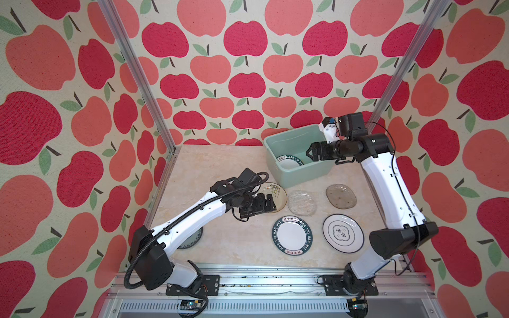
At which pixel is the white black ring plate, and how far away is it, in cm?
(336, 228), 89.7 cm
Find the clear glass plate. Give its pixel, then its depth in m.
(302, 203), 0.988 m
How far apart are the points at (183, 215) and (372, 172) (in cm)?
48.2
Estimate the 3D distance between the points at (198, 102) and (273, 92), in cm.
40.0
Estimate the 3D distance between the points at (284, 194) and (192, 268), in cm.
53.1
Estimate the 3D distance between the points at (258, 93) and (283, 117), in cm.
21.0
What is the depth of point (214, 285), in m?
0.753
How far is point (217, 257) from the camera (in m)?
0.829
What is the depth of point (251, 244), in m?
0.857
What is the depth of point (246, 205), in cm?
63.9
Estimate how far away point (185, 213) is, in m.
0.470
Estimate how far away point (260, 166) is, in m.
1.139
